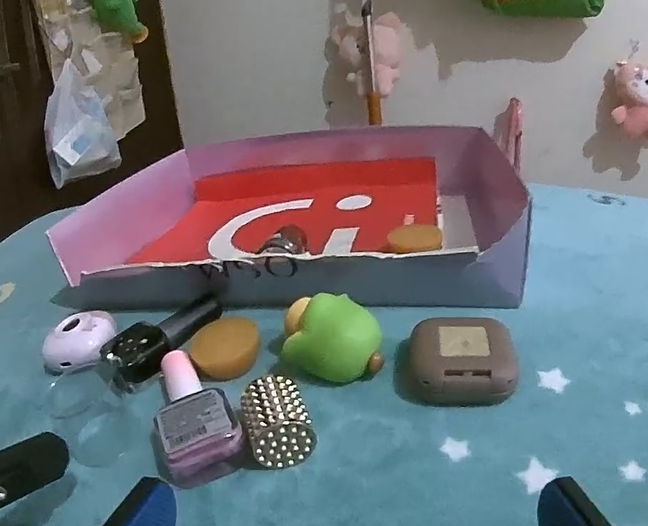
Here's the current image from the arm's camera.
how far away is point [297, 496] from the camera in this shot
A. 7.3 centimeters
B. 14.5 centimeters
B. 14.5 centimeters
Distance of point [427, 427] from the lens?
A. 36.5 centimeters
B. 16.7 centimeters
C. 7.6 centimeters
B. 16.7 centimeters
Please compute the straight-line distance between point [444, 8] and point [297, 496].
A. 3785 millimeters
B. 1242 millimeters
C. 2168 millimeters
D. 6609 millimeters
B. 1242 millimeters
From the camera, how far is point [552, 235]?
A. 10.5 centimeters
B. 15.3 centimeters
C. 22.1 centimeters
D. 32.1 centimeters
D. 32.1 centimeters
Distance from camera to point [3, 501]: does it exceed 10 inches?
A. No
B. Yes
A. No
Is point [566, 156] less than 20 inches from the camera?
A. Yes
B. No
B. No
